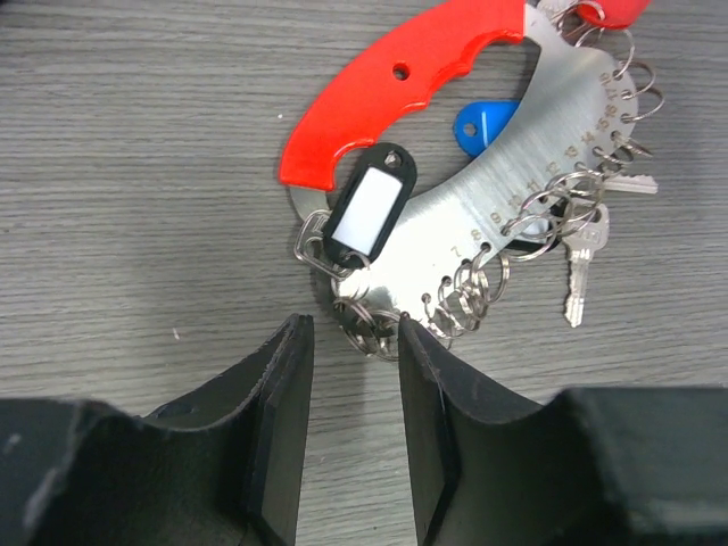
Prompt: Determine whether the blue tag located at <481, 122> must move left or right to become horizontally centred in the image.
Response: left

Prompt: Can you confirm whether the blue tag located at <481, 122> is narrower than 2.7 cm?
Response: yes

Prompt: how far and which way, in camera directions (left/right, up/down, forward/back), is the red handle located at <393, 80> from the blue tag located at <481, 122>?
Response: left: 3.5 cm, up: 1.1 cm and back: 1.3 cm

